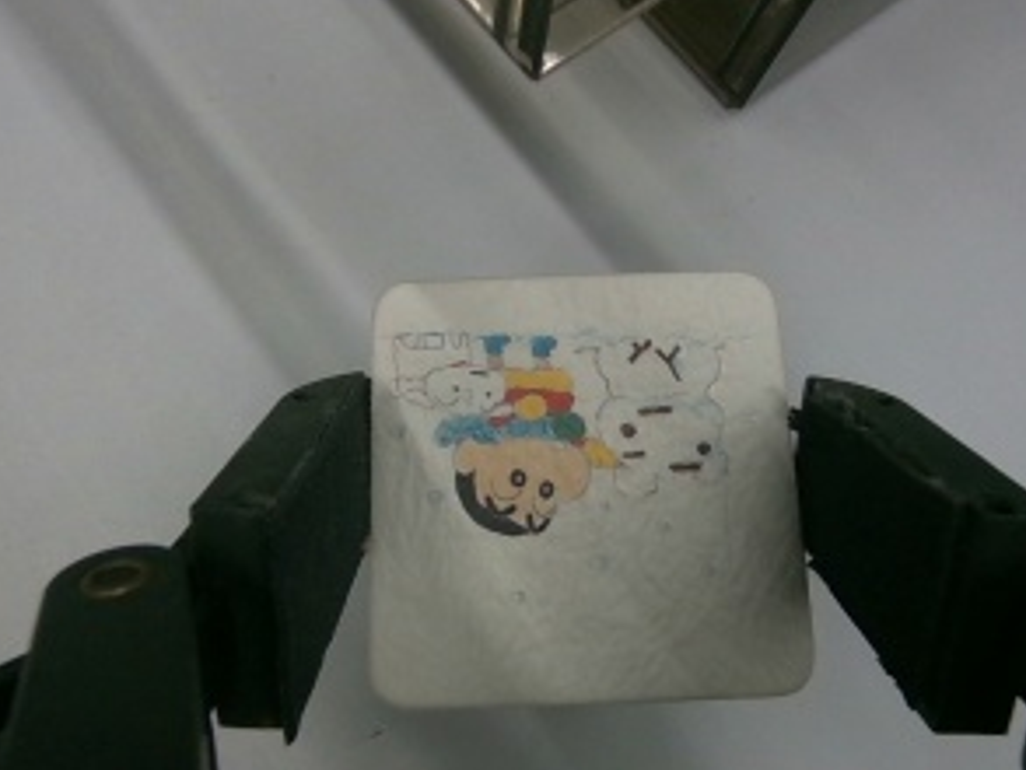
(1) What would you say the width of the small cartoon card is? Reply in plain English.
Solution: Probably around 5.0 cm.
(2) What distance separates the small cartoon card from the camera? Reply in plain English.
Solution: Maybe 8.8 cm.
